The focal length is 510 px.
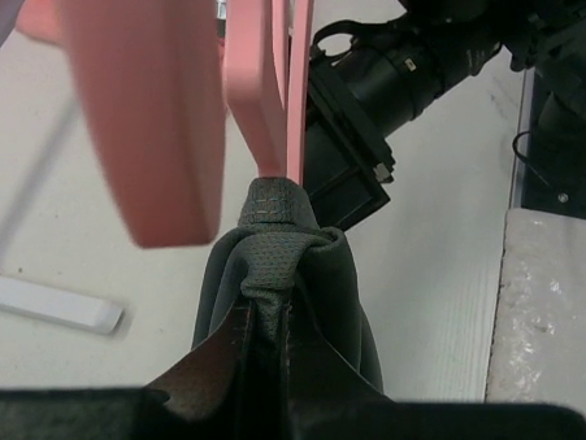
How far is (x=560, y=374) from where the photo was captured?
43.4 cm

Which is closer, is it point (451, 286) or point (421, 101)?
point (421, 101)

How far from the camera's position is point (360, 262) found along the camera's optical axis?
20.07 inches

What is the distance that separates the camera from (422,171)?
1.812ft

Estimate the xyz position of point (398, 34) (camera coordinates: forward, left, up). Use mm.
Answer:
(305, -63, 110)

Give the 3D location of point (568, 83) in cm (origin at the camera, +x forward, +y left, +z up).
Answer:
(43.9, -23.9, 11.8)

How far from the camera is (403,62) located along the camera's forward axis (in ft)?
0.982

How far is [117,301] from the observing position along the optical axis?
520 millimetres

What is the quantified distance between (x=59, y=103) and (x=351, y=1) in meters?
0.409

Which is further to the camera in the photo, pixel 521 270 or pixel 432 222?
pixel 432 222

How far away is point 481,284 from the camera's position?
48.5 centimetres

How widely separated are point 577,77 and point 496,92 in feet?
0.533

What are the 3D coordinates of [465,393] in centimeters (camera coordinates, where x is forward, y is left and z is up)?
(44.0, -15.3, -15.4)

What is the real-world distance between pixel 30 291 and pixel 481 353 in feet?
1.470

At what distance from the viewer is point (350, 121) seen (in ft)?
0.920

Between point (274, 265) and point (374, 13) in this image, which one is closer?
point (274, 265)

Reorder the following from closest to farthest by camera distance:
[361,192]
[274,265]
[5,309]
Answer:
[274,265]
[361,192]
[5,309]

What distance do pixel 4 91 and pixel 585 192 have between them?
720 mm

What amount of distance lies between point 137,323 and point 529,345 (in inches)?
14.77

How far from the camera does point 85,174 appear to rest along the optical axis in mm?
603

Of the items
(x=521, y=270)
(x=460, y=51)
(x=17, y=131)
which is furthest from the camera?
(x=17, y=131)

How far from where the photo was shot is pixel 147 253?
54.4 centimetres

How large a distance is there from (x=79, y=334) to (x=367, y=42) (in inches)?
15.66
